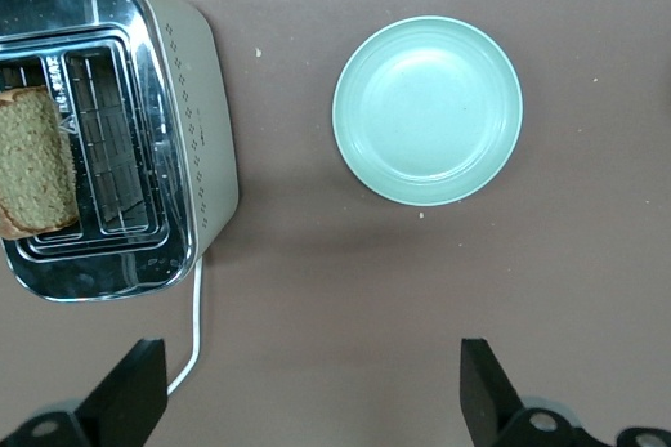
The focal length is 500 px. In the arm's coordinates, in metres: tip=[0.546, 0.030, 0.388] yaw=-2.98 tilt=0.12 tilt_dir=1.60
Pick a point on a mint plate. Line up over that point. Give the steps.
Mint plate: at (426, 108)
Going straight down, the gripper lands at: (342, 146)
Error right in the image ~ 0.091 m
Error up in the image ~ 0.037 m
Image right, in the arm's axes = (cos(yaw), sin(yaw)) = (cos(-2.98), sin(-2.98)) = (-0.987, -0.161)
Image up, in the arm's axes = (-sin(yaw), cos(yaw)) = (0.161, -0.987)
Move = error right * image right + error up * image up = 0.091 * (-0.987, -0.161) + 0.037 * (0.161, -0.987) = (-0.084, -0.051) m
Target = tip + move = (0.546, 0.030) + (-0.084, -0.051) = (0.462, -0.021) m
Distance to move = sqrt((-0.084)**2 + (-0.051)**2) = 0.098 m
Lined up to begin with (within 0.02 m)? 0.098 >= 0.02, so no
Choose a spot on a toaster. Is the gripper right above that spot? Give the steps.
Toaster: at (188, 141)
Going straight down, the gripper lands at: (342, 146)
Error right in the image ~ -0.116 m
Error up in the image ~ 0.031 m
Image right, in the arm's axes = (cos(yaw), sin(yaw)) = (cos(-2.98), sin(-2.98)) = (-0.987, -0.161)
Image up, in the arm's axes = (-sin(yaw), cos(yaw)) = (0.161, -0.987)
Move = error right * image right + error up * image up = -0.116 * (-0.987, -0.161) + 0.031 * (0.161, -0.987) = (0.119, -0.012) m
Target = tip + move = (0.546, 0.030) + (0.119, -0.012) = (0.665, 0.018) m
Distance to move = sqrt(0.119**2 + (-0.012)**2) = 0.120 m
Lined up (within 0.02 m)? 0.120 >= 0.02, so no
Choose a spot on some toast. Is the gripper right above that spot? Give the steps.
Toast: at (19, 162)
Going straight down, the gripper lands at: (342, 146)
Error right in the image ~ -0.220 m
Error up in the image ~ 0.025 m (as if seen from straight overhead; perspective puts the point's pixel below the landing spot)
Image right, in the arm's axes = (cos(yaw), sin(yaw)) = (cos(-2.98), sin(-2.98)) = (-0.987, -0.161)
Image up, in the arm's axes = (-sin(yaw), cos(yaw)) = (0.161, -0.987)
Move = error right * image right + error up * image up = -0.220 * (-0.987, -0.161) + 0.025 * (0.161, -0.987) = (0.221, 0.011) m
Target = tip + move = (0.546, 0.030) + (0.221, 0.011) = (0.767, 0.041) m
Distance to move = sqrt(0.221**2 + 0.011**2) = 0.221 m
Lined up (within 0.02 m)? 0.221 >= 0.02, so no
